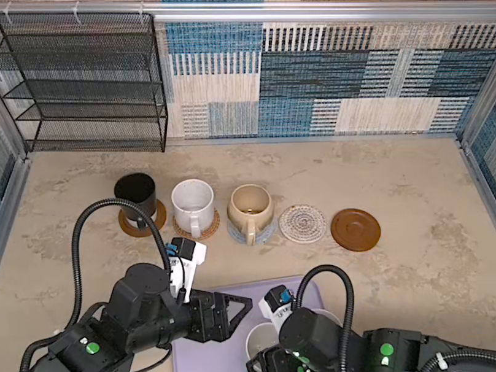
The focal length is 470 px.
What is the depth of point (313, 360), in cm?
57.8
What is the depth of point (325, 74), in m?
1.123
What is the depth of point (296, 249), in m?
1.024
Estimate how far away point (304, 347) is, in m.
0.569
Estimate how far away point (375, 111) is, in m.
1.209
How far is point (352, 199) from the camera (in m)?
1.118
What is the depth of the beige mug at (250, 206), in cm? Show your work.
Actual span ~ 10.8 cm
Edges: (237, 186), (264, 226)
Span in pixels = sqrt((264 - 237)**2 + (226 - 186)**2) = 48 px
Distance = focal length * actual span / span in pixels = 470 * 10.8 / 48 = 105.8 cm
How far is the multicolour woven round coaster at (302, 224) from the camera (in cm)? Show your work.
Actual span ~ 10.7 cm
Edges: (285, 208), (318, 241)
Span in pixels = sqrt((318 - 285)**2 + (241 - 208)**2) = 47 px
Distance = focal length * actual span / span in pixels = 470 * 10.7 / 47 = 107.0 cm
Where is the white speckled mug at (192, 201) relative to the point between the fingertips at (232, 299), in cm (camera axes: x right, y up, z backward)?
-8.6, 15.0, -28.8
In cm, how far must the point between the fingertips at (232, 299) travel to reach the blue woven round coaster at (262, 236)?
30.2
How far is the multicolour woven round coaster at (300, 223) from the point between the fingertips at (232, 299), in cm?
35.6
